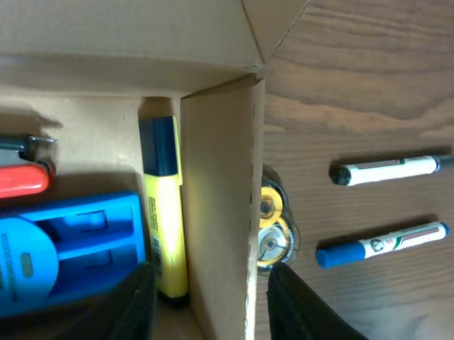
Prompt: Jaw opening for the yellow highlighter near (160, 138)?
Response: roughly 2.0 centimeters

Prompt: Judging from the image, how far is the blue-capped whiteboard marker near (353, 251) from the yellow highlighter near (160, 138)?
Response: roughly 18.1 centimeters

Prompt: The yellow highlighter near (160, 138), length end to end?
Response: roughly 11.4 centimeters

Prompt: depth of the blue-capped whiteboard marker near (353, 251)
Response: roughly 24.6 centimeters

